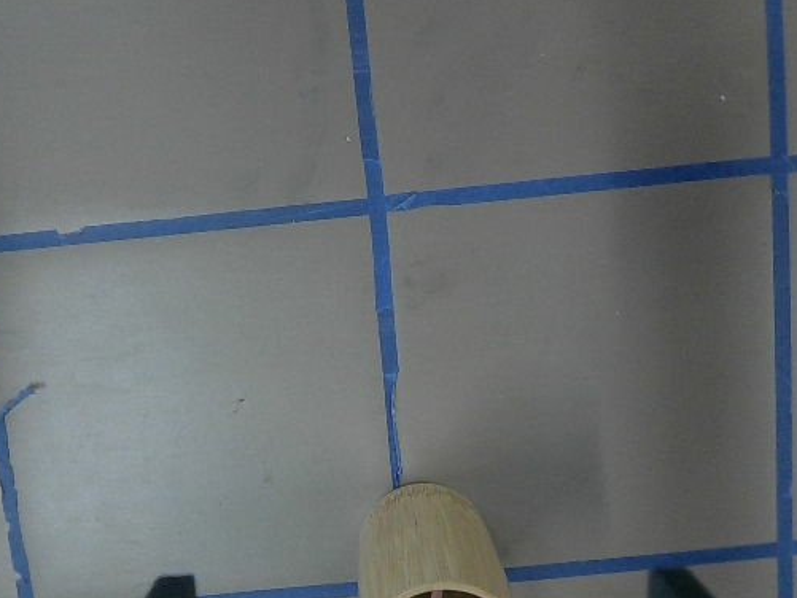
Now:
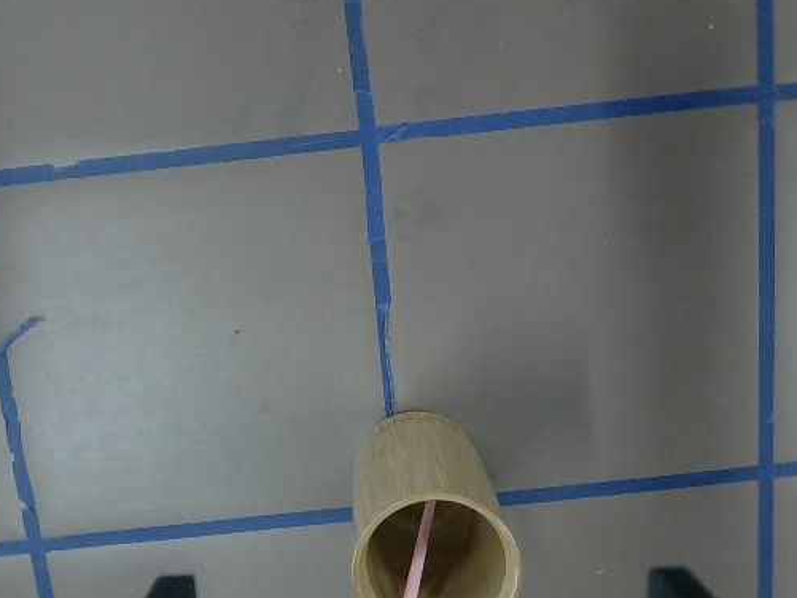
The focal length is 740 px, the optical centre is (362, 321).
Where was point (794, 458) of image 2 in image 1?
out of view
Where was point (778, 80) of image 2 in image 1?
[792, 151]
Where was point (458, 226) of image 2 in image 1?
[468, 295]
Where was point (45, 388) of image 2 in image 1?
[43, 456]
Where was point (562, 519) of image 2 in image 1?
[574, 596]
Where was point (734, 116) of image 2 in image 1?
[747, 188]
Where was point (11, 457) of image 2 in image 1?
[7, 526]
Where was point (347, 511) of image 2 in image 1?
[351, 586]
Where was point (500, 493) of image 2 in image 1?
[510, 569]
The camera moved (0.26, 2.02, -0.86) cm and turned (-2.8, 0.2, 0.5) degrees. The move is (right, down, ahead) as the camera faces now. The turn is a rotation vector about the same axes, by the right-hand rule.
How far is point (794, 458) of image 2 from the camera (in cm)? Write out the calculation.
Match in image 1: out of view, so can't triangulate
Depth ≈ 47.8 cm
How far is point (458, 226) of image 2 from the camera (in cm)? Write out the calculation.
Match in image 1: (468, 295)
Lens distortion: small
With the camera's turn undone = (468, 295) rotated by (2.8, -0.2, -0.5) degrees = (465, 258)
Disparity in y = 258 - 226 = 32 px
Pixels from centre = 258 - 321 = -63 px
Depth = (focal length · move down - pixels from centre · move ahead) / disparity = (740 · 2.02 - (-63) · (-0.86)) / 32 = (1494.8 - 54.18) / 32 = 1440.62 / 32 = 45.0 cm
